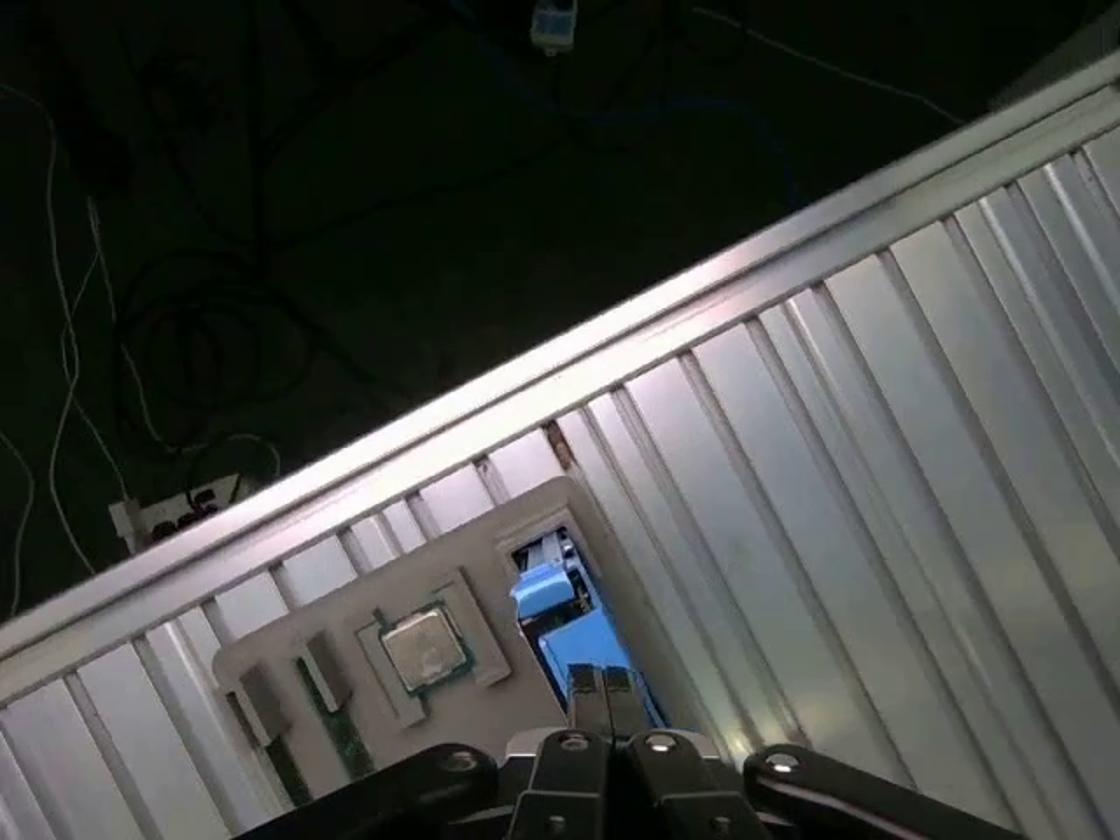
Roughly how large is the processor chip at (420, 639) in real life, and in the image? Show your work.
True size ≈ 3.4 cm
Edge pixels: (408, 617), (441, 679)
Size in pixels = √((441 − 408)² + (679 − 617)²) = 70 px
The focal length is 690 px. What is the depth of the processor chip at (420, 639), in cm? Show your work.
Distance = focal length × true size ÷ size in pixels = 690 × 3.4 ÷ 70 = 33.5 cm
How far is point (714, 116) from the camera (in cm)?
120.3
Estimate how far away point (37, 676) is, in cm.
35.2
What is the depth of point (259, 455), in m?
1.187
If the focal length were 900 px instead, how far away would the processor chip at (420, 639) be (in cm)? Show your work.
Distance = focal length × true size ÷ size in pixels = 900 × 3.4 ÷ 70 = 43.7 cm
